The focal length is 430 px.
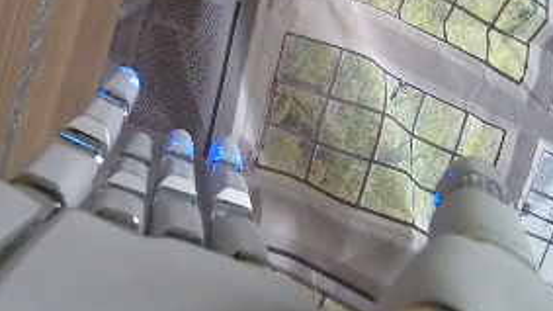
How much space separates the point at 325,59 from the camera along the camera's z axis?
1.728ft

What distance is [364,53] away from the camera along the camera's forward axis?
533 millimetres

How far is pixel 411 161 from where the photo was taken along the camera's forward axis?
22.31 inches

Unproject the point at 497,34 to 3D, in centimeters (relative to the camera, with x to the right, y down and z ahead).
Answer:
(29.1, -15.2, 61.9)

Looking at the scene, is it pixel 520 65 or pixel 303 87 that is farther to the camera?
pixel 520 65

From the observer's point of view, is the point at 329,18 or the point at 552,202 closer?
the point at 329,18

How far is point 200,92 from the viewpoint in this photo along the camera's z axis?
0.537 meters

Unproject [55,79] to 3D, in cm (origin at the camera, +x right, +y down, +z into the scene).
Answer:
(-19.1, -6.1, 35.2)

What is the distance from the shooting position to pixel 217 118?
546 mm

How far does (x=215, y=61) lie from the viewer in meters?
0.534

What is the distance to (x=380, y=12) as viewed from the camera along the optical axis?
54.8cm

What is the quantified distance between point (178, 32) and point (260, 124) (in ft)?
0.491

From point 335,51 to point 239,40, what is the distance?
0.386 ft

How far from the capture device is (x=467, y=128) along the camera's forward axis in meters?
0.614

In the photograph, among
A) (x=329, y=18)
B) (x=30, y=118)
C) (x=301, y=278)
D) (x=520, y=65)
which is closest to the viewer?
(x=30, y=118)

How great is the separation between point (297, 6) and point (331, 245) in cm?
27.8

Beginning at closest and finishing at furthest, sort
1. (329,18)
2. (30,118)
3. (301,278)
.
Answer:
(30,118) → (329,18) → (301,278)

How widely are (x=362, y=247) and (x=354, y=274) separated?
0.111 ft

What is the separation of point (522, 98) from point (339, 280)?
347 millimetres

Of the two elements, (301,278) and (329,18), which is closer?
(329,18)

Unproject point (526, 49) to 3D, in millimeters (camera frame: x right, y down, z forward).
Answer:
(338, -136, 639)

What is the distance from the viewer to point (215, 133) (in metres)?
0.548

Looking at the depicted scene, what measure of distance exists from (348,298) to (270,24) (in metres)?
0.327
